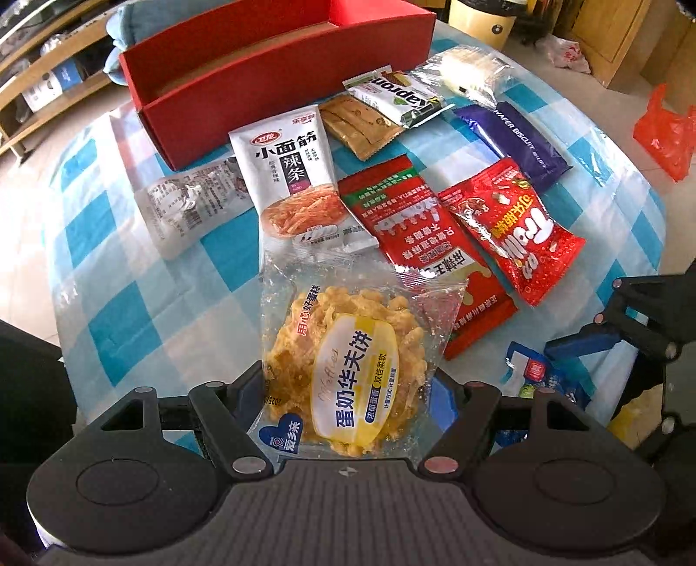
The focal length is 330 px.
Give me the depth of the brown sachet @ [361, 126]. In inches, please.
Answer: Roughly 9.0in.
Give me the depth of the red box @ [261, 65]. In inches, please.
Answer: Roughly 7.5in.
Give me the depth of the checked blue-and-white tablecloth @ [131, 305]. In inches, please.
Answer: Roughly 7.4in.
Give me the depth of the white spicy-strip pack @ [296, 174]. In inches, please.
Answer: Roughly 7.6in.
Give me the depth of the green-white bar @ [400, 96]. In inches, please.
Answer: Roughly 9.3in.
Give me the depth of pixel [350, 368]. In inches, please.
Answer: Roughly 5.0in.
